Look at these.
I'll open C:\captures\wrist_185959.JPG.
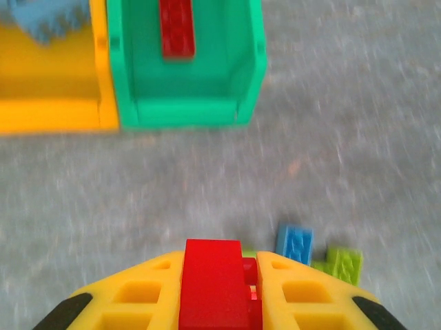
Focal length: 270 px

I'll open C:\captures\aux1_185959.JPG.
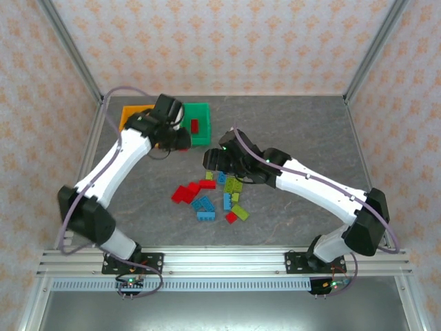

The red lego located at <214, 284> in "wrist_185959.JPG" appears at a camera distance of 7.5 cm.
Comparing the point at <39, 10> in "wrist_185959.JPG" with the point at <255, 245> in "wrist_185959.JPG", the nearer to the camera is the point at <39, 10> in "wrist_185959.JPG".
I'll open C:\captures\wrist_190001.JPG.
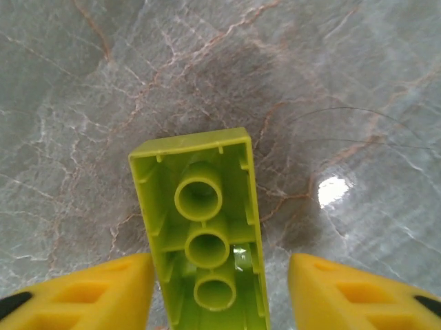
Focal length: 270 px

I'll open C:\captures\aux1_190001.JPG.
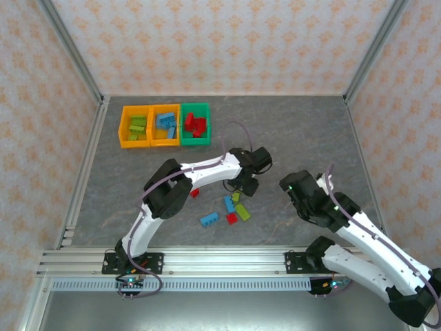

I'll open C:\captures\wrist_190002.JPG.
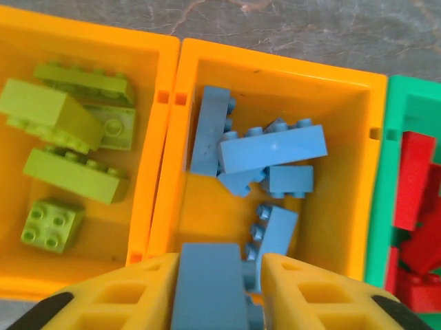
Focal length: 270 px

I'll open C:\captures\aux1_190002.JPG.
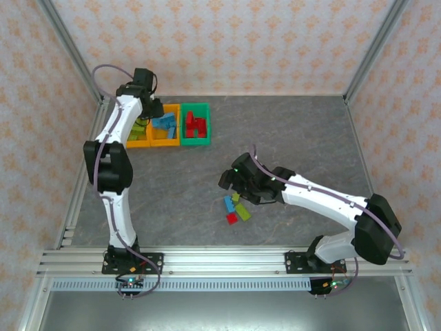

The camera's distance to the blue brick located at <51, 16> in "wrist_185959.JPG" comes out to 23.2 cm.
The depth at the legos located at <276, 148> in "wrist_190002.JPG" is 16.2 cm.
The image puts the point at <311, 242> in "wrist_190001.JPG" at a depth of 10.2 cm.
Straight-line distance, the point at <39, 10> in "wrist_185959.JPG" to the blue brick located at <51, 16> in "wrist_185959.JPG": 0.9 cm.
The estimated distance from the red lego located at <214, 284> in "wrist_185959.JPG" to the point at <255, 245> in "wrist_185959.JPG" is 23.7 cm.
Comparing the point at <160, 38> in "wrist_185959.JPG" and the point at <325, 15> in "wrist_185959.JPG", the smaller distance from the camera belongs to the point at <160, 38> in "wrist_185959.JPG".
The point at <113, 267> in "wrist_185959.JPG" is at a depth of 27.1 cm.
